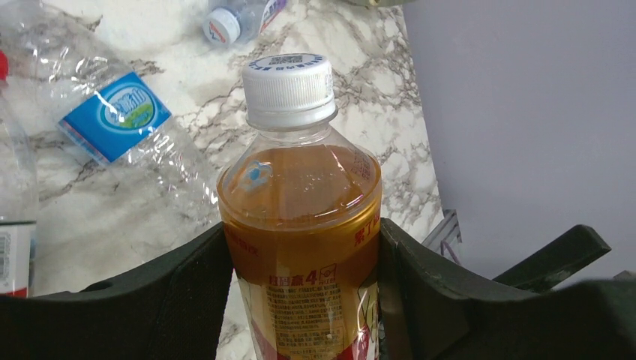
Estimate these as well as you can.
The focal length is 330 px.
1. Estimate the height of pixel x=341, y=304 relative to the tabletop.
8.6 inches
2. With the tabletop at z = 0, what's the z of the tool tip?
7.6 inches
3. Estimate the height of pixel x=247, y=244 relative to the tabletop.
7.9 inches
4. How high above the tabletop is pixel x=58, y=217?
0.0 inches
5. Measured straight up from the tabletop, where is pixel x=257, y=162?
7.9 inches
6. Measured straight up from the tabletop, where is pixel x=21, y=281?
2.1 inches
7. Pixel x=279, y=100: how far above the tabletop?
8.7 inches
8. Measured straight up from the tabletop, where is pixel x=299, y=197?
8.6 inches
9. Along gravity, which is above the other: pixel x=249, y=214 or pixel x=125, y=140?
pixel x=249, y=214
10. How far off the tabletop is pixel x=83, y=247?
0.0 inches
